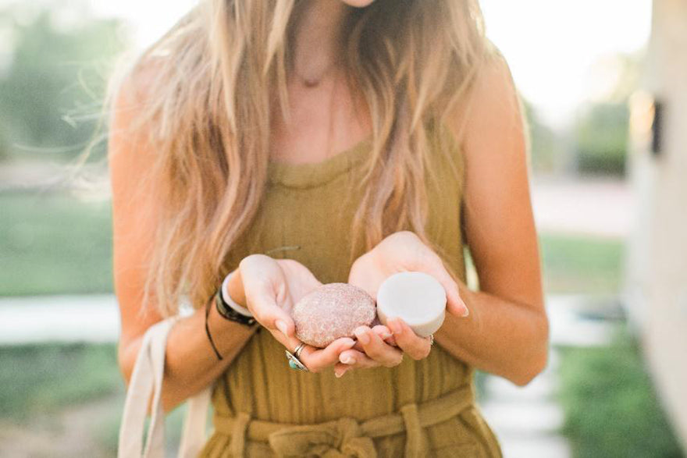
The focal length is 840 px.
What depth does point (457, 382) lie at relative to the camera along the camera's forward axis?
5.08ft

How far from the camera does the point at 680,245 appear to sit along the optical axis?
4.02 m

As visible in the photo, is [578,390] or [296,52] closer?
[296,52]

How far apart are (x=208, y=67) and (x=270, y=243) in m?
0.36

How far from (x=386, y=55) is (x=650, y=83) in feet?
13.6

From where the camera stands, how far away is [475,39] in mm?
1565

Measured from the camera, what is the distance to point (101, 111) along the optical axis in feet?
5.58

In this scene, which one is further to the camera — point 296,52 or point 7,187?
point 7,187

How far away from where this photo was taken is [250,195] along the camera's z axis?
1.48 m

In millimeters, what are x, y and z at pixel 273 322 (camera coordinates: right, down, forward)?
(-103, 139, 1236)

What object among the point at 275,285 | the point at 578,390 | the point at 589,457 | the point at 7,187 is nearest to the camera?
the point at 275,285

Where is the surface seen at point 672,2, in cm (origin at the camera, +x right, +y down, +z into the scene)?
(179, -123, 455)

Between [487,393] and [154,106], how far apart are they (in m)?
3.54

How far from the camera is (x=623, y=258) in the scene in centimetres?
843

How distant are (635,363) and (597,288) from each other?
2.27m

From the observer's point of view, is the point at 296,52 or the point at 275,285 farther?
the point at 296,52

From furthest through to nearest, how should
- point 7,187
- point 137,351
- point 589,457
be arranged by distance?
point 7,187, point 589,457, point 137,351

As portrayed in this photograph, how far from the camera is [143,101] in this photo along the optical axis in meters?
1.58

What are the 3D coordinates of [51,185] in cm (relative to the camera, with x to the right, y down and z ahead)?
(-64, -10, 183)

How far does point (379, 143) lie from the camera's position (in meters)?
1.54

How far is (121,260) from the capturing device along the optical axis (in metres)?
1.59

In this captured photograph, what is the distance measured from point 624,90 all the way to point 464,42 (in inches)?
586

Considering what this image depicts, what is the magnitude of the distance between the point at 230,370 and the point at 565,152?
48.1 ft
